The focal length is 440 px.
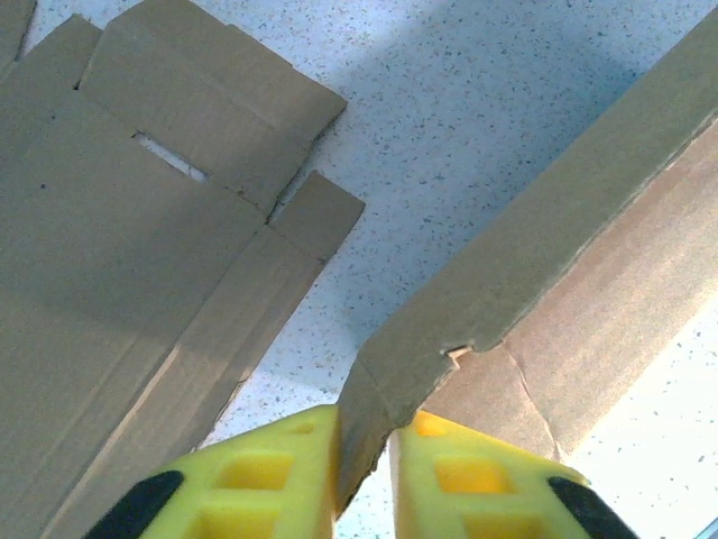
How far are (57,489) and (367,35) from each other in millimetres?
360

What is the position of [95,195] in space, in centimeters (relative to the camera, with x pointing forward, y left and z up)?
(29.1, 17.7, 4.9)

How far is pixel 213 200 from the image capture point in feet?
0.942

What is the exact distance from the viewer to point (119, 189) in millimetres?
292

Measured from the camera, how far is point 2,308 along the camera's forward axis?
0.281 meters

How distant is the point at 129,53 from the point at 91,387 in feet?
0.725

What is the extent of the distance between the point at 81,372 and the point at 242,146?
0.581 ft

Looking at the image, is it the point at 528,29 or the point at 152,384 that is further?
the point at 528,29

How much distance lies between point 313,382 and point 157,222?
0.482 ft

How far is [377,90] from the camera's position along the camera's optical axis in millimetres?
304

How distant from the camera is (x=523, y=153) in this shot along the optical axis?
0.980ft

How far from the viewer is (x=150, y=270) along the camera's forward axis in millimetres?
284

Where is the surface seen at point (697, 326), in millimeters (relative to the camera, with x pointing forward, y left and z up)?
(284, -222, -38)

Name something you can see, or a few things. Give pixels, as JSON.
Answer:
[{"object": "paper box", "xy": [539, 270]}]

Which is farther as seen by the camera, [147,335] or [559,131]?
[559,131]

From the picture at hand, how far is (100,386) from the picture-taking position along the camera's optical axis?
27.4cm

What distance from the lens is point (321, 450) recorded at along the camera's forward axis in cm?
7.0
